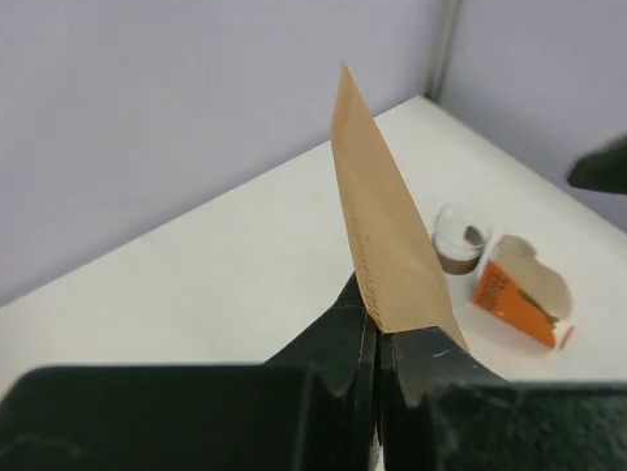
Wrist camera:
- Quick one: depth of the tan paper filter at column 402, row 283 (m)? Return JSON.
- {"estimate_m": 0.12}
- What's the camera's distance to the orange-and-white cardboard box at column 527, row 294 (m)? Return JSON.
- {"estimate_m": 0.65}
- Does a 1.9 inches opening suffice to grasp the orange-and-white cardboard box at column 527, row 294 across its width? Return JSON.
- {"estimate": false}
